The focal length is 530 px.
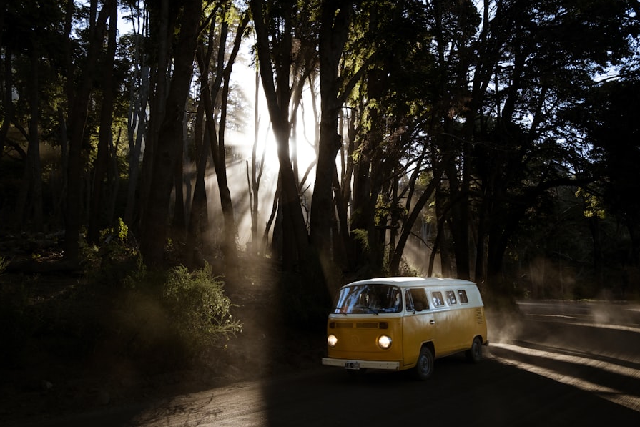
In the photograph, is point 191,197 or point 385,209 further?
point 191,197

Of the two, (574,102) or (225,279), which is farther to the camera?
(574,102)

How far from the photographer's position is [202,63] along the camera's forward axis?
777 inches

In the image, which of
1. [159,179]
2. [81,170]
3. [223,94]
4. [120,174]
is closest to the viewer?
[159,179]

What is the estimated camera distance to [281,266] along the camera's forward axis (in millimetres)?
22766

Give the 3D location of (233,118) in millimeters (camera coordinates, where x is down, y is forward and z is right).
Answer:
(-8217, 46232, -7473)

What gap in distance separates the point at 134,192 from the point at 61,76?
9388 millimetres

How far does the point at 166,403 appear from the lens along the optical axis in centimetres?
800

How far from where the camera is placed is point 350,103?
68.8 feet

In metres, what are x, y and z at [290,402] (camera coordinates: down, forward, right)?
(2.83, 7.92, -0.44)

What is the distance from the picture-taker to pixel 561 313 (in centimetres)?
3211

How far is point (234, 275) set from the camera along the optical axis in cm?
1794

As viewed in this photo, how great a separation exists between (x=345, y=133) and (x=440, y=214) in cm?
761

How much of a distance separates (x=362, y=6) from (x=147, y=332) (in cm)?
1185

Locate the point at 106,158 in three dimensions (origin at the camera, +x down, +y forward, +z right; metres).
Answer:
(-1.96, 19.08, -7.61)

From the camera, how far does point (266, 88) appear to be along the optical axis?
50.3ft

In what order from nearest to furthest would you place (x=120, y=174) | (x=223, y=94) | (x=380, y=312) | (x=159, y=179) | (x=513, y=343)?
(x=380, y=312)
(x=159, y=179)
(x=513, y=343)
(x=223, y=94)
(x=120, y=174)

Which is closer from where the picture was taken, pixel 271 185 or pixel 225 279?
pixel 225 279

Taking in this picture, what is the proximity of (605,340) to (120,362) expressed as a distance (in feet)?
50.6

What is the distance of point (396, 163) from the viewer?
21.9 meters

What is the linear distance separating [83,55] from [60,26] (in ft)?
8.05

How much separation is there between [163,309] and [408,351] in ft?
14.5

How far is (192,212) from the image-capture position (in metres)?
18.3
